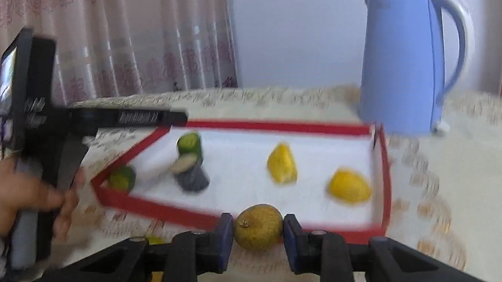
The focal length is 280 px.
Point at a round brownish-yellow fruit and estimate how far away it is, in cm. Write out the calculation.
Position in the image: (259, 227)
Opposite edges: (258, 204), (258, 252)
Size in the image = 252 - 204 = 48 px
Actual size ≈ 2.3 cm
Depth = focal length * actual size / size in the image = 280 * 2.3 / 48 = 13.4 cm
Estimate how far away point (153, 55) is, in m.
1.112
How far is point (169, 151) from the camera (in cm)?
41.2
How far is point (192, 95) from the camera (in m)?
0.688
